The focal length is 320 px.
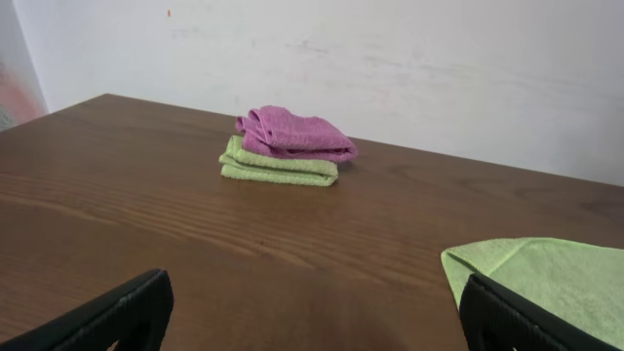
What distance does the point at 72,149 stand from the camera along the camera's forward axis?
1.514 feet

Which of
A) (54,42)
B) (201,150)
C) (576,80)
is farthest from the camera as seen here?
(54,42)

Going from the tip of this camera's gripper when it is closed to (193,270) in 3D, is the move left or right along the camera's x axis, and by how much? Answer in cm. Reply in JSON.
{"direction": "left", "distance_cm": 11.6}

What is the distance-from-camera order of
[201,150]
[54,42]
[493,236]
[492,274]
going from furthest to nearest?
[54,42] > [201,150] > [493,236] > [492,274]

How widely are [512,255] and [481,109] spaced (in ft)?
1.033

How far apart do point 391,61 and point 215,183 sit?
38.2 centimetres

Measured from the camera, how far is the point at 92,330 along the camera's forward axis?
0.063m

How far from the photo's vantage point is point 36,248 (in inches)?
11.87

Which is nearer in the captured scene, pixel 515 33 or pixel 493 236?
pixel 493 236

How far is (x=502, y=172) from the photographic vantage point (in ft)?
1.875

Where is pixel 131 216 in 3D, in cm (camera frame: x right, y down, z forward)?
(-20.7, 4.6, 35.5)

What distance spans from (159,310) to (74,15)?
805mm

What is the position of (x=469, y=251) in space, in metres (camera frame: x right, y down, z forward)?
(0.182, 0.088, 0.372)

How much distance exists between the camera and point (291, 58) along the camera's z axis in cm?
60.9

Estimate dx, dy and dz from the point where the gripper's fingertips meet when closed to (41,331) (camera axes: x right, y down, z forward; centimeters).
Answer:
(-5.0, -0.5, -3.7)

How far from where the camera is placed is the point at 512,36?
529 mm

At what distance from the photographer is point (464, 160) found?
59.7 cm

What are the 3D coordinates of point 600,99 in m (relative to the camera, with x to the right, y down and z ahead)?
(0.499, -0.133, 0.548)

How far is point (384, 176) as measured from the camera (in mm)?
505

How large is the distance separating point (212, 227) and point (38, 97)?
0.704m

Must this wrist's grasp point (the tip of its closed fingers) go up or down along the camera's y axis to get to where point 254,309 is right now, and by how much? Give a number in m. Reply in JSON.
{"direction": "down", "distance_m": 0.083}

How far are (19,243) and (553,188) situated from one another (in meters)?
0.737

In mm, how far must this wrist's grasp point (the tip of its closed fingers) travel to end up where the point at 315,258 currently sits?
245

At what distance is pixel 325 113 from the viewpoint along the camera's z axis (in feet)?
2.113

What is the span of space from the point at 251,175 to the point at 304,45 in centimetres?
29.6

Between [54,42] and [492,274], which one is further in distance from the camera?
[54,42]
